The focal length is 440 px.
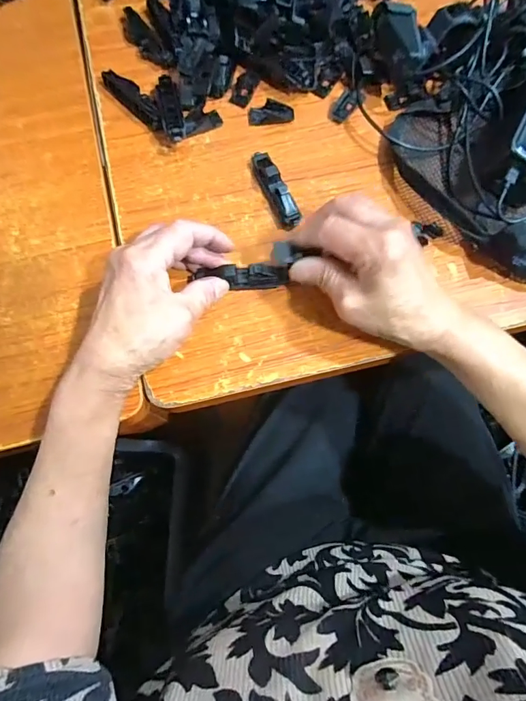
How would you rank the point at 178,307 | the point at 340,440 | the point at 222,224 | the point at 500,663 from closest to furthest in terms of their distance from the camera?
the point at 500,663 < the point at 178,307 < the point at 222,224 < the point at 340,440

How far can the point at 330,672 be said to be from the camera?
0.228 meters

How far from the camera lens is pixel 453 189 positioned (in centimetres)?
40.0

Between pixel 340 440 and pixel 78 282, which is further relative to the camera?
pixel 340 440

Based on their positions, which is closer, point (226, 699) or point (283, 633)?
point (226, 699)

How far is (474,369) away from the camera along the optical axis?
30.2cm

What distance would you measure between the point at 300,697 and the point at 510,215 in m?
0.403

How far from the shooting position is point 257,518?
412mm

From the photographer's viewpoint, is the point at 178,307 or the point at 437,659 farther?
the point at 178,307

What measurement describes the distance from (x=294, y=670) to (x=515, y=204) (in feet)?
1.344

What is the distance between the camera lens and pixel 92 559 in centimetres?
29.1

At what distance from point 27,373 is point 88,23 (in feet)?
1.216

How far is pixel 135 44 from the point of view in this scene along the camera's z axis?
44.1cm

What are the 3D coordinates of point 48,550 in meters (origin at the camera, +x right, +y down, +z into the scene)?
(-0.134, 0.125, 0.271)

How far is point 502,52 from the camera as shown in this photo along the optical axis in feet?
1.299

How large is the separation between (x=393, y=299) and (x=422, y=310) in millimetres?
23

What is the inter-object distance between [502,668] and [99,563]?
24.3 cm

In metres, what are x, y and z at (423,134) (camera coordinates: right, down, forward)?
(0.154, -0.208, 0.418)

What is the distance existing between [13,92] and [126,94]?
0.124 metres

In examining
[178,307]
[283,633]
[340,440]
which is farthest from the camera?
[340,440]

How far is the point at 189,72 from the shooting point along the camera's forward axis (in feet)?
1.343

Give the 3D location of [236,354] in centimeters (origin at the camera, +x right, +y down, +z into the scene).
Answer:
(-2.2, 0.3, 35.2)

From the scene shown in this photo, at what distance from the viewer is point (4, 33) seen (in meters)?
0.453
